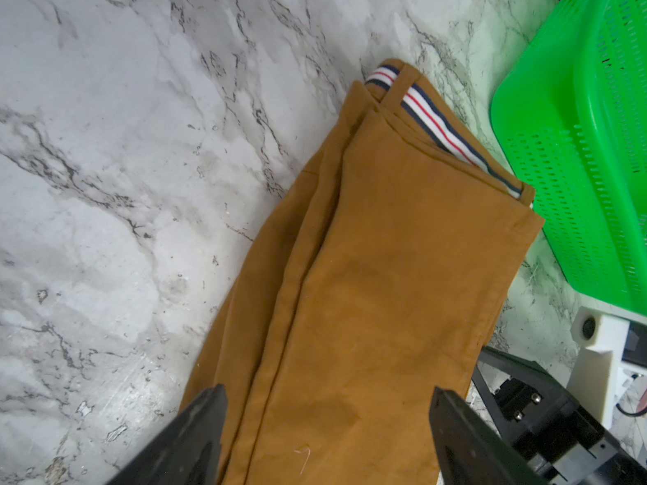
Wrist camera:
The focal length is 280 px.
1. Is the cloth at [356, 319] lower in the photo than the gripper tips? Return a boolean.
False.
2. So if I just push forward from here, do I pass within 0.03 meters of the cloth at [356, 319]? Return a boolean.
false
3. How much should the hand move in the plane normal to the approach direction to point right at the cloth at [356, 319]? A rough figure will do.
It's 0.02 meters right and 0.05 meters down.
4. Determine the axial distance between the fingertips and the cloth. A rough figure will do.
0.09 meters along the approach axis.
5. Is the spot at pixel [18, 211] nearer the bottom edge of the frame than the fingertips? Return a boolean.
False.
